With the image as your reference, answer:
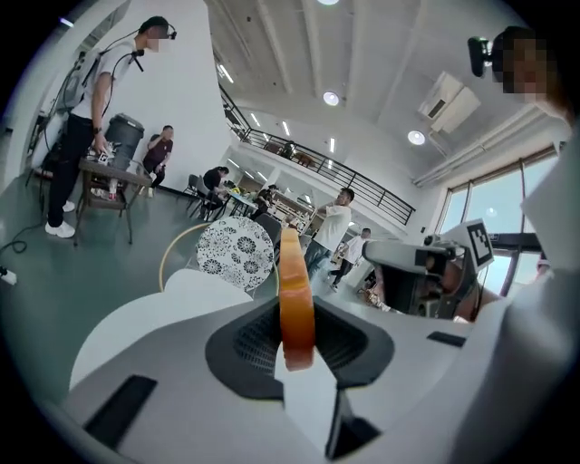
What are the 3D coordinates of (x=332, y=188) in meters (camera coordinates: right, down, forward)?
(1.382, -1.496, 4.504)

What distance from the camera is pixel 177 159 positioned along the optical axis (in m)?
2.220

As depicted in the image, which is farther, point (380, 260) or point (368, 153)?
point (368, 153)

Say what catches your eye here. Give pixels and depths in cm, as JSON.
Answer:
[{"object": "slice", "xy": [295, 298], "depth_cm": 9.1}]

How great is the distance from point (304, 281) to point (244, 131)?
7.162 metres

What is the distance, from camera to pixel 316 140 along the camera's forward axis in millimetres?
4907

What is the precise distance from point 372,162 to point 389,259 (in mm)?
5881

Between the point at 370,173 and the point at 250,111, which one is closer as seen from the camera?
the point at 370,173

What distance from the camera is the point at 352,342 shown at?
0.060 meters

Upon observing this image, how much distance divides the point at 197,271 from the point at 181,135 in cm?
313.8

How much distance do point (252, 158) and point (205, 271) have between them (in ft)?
18.578

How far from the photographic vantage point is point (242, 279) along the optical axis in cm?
69.6

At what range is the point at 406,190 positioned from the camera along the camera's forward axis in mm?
4223

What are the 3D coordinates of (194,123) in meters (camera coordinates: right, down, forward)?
(-2.060, -2.294, 2.061)

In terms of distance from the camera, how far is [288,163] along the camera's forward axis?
469.9 centimetres

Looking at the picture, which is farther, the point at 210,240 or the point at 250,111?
the point at 250,111

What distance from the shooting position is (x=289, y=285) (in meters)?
0.097

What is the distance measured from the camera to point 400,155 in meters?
3.982
